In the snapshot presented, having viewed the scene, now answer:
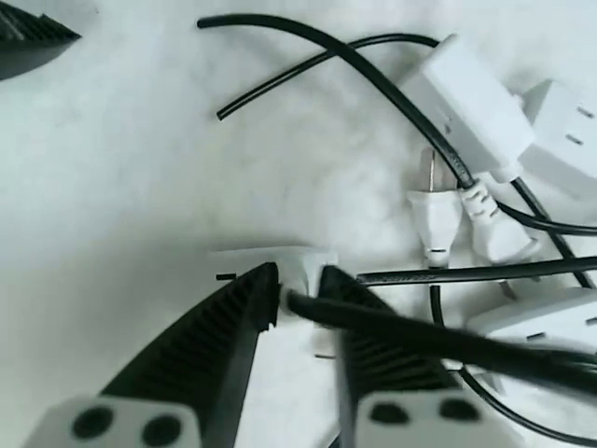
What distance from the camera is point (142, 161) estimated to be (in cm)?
16.7

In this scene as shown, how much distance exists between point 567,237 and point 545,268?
2.2cm

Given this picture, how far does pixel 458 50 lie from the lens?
153 millimetres

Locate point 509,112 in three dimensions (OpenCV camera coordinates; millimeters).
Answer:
(80, -39, 157)

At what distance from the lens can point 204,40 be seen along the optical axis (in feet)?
0.57

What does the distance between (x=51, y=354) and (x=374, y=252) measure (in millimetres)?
129

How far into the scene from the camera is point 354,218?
6.75 inches

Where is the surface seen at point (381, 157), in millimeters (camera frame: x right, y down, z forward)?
(36, -25, 174)

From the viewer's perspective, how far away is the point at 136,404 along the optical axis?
0.247 feet

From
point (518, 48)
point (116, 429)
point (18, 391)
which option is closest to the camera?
point (116, 429)

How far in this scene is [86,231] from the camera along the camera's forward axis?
0.535 ft

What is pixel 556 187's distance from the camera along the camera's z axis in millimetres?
178

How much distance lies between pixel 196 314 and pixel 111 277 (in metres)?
0.07

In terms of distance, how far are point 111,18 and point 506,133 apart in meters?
0.16

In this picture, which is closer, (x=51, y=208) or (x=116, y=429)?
(x=116, y=429)

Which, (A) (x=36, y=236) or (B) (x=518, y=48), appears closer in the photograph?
(A) (x=36, y=236)

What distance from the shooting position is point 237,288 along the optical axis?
4.72 inches

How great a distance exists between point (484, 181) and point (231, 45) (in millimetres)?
118

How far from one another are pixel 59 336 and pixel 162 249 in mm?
49

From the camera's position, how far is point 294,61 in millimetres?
176

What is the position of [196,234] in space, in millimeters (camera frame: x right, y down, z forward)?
(-38, 7, 166)

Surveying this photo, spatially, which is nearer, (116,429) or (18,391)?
(116,429)

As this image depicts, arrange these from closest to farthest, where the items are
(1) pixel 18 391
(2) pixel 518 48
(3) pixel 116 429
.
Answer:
(3) pixel 116 429 < (1) pixel 18 391 < (2) pixel 518 48
